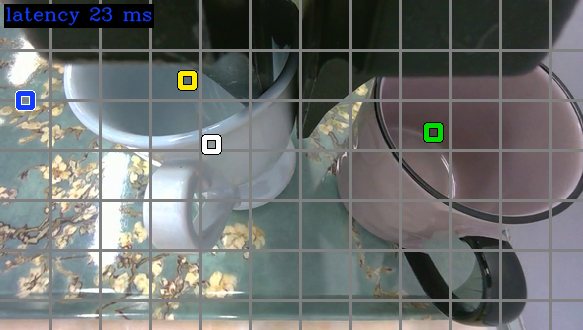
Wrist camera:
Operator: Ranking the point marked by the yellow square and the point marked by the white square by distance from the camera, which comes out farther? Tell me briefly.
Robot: I'd go with the point marked by the yellow square.
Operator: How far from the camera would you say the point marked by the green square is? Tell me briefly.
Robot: That's 188 millimeters.
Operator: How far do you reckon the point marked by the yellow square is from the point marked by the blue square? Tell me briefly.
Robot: Approximately 144 millimeters.
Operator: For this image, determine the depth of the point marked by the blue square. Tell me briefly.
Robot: Roughly 203 millimeters from the viewpoint.
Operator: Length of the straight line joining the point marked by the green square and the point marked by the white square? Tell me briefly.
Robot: Best guess: 151 millimeters.
